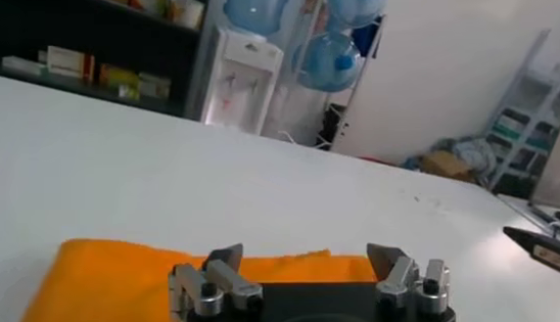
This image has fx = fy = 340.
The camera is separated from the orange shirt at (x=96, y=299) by 0.23 meters.
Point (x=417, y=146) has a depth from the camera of 2.45 meters.
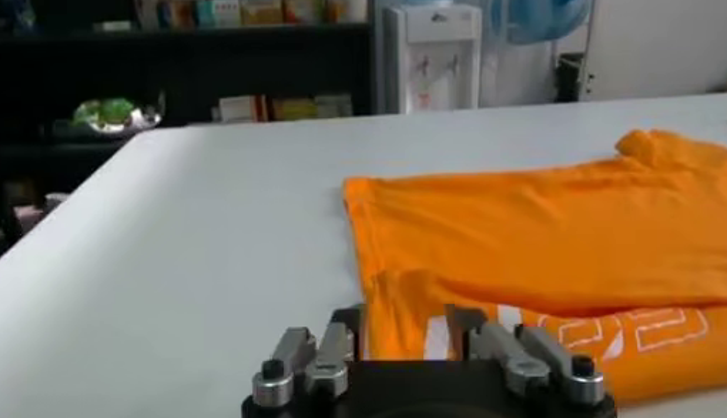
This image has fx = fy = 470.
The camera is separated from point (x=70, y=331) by 0.33 meters.
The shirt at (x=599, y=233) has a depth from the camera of 0.40 meters.
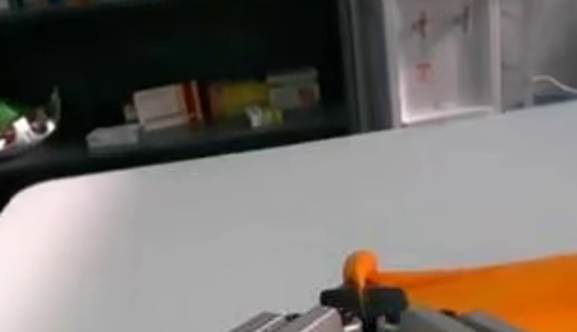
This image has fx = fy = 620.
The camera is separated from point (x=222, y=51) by 1.84 meters.
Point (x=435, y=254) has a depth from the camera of 0.39 meters.
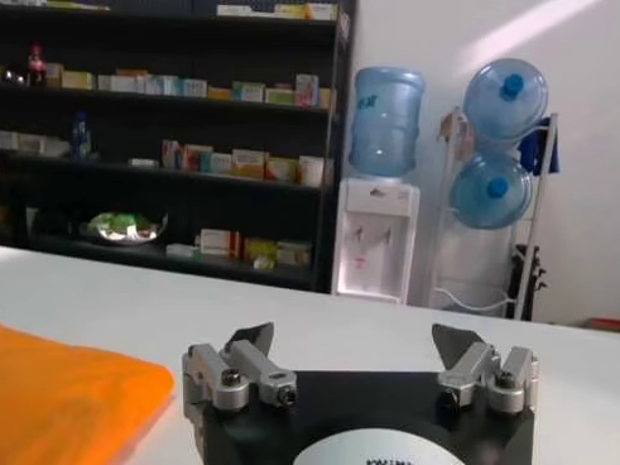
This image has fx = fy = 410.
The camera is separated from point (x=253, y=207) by 2.03 meters.
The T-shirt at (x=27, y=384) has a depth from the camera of 0.36 meters.
